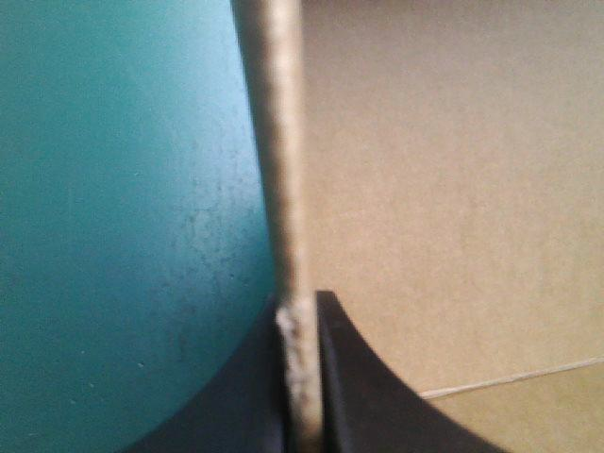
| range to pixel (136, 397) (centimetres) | 29 |
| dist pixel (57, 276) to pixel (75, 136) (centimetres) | 9 |
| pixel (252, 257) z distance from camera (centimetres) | 32 |
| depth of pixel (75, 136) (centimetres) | 32 |
